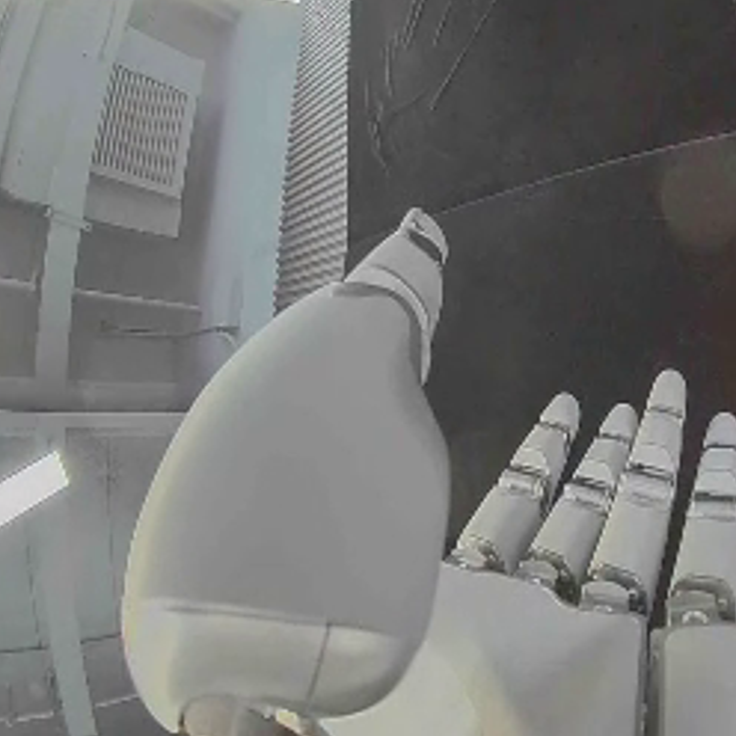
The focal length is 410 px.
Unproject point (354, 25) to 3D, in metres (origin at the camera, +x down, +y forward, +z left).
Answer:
(-0.955, 1.207, 0.078)

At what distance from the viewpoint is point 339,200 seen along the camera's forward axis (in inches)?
54.90

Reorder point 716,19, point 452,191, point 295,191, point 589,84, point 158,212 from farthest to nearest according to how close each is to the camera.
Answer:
1. point 158,212
2. point 295,191
3. point 452,191
4. point 589,84
5. point 716,19

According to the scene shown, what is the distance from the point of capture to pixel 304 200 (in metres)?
1.617

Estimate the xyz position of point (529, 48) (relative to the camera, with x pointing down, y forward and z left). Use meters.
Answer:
(-0.560, 0.711, -0.336)

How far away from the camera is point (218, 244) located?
2130 millimetres

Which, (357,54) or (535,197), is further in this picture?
(357,54)

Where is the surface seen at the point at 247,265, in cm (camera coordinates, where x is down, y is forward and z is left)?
(-41.2, 199.9, 62.3)

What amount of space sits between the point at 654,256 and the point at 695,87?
257 millimetres

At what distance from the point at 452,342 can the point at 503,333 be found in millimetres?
129

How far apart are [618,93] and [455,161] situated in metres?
0.408

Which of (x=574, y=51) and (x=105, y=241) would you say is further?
(x=105, y=241)

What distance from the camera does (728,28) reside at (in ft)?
1.261

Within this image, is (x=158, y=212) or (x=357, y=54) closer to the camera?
(x=357, y=54)

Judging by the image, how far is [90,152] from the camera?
170.2 cm

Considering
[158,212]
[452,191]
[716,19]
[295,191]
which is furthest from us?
[158,212]

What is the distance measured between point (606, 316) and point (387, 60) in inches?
36.19

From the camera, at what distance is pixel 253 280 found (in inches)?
76.95

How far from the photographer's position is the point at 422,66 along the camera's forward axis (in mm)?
967

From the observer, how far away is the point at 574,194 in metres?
0.642

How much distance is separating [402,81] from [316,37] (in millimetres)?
856

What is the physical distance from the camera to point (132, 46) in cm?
182.3

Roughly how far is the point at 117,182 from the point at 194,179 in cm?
45.0
